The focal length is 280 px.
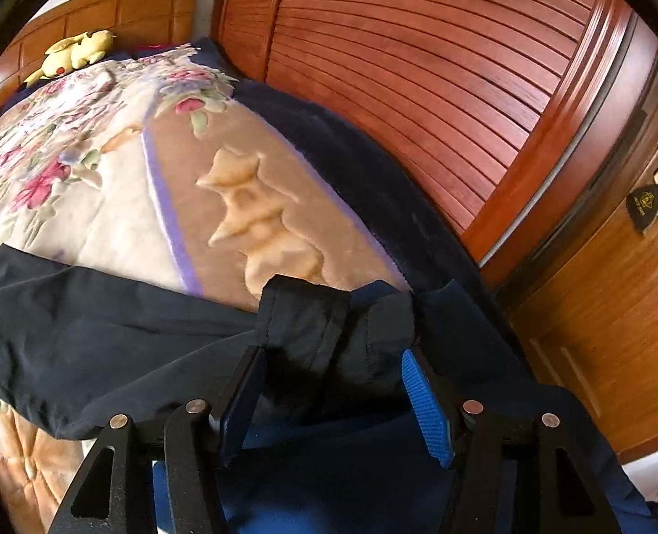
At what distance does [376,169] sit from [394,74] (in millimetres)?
206

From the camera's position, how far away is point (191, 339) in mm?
157

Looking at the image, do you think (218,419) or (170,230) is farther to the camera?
(170,230)

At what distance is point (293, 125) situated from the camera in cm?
28.0

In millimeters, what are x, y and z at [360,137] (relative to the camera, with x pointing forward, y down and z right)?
(289, -146, 35)

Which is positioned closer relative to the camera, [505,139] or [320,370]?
[320,370]

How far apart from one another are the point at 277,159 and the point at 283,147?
0.76 inches

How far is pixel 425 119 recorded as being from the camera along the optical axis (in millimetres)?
323

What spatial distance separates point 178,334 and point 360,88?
1.430 ft

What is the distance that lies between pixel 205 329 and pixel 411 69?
0.394 metres

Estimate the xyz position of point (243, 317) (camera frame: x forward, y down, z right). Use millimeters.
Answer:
(167, 31, -54)

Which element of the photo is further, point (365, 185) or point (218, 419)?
point (365, 185)

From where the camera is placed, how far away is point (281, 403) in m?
0.112

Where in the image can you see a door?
(631, 312)

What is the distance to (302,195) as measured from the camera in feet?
0.755

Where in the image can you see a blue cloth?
(359,493)

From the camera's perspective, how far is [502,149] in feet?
0.829

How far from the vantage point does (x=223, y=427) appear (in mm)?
64

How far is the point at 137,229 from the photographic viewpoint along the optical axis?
210 mm
